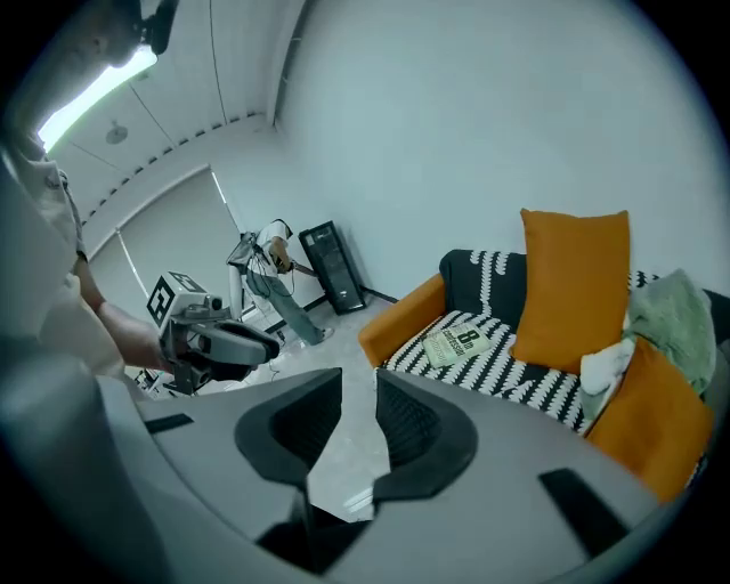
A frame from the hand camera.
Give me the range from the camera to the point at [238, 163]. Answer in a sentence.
In camera coordinates, the point at [238, 163] has a depth of 161.9 cm.

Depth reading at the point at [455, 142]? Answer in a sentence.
Judging by eye, the point at [455, 142] is 56.9 cm from the camera.

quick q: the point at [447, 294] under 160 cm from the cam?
Yes.

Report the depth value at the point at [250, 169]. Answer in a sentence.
The point at [250, 169] appears at a camera distance of 170.7 cm.

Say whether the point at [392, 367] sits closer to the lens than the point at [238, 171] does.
Yes.

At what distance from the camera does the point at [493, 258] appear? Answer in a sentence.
Measured from the camera, the point at [493, 258] is 66.9 cm away.

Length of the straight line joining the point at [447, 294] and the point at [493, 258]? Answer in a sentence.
The vector from the point at [447, 294] to the point at [493, 258] has a length of 31.1 cm.

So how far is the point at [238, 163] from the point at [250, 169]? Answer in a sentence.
The point at [250, 169] lies at a distance from the point at [238, 163] of about 17.9 cm.

